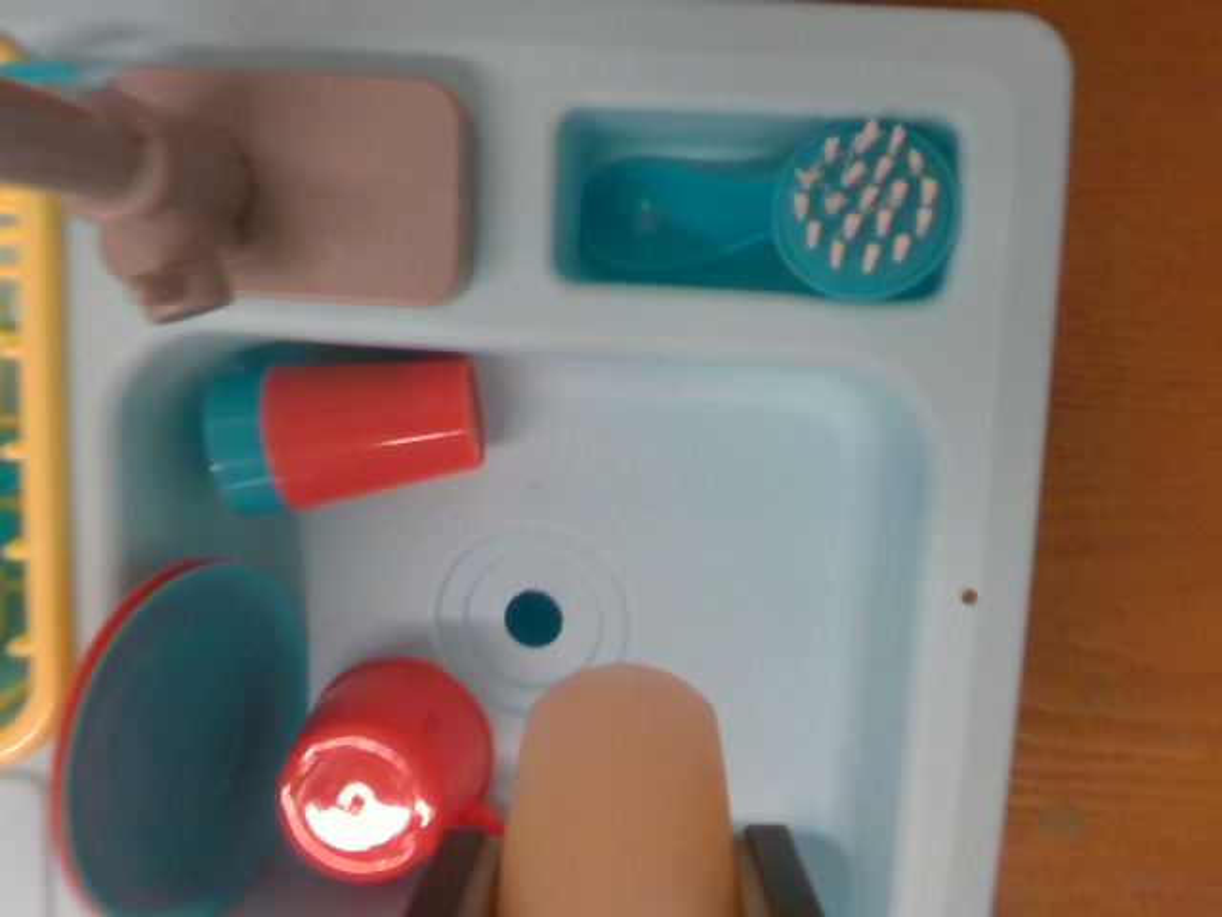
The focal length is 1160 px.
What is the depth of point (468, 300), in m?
0.276
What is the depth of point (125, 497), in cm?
29.7
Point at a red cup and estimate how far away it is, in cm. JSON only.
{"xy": [388, 768], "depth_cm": 31.9}
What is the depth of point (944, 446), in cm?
27.5
